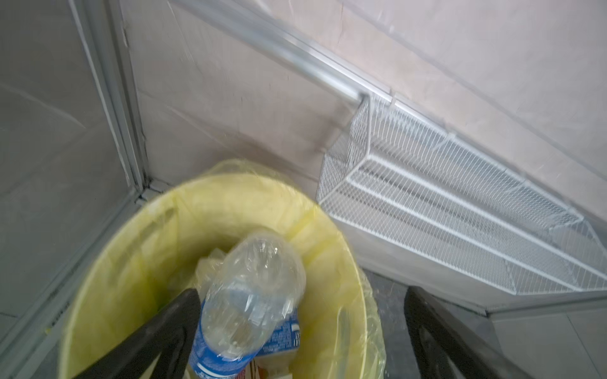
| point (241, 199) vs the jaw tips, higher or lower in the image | higher |
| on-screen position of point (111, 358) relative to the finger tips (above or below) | below |
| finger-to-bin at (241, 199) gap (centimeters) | 22 |
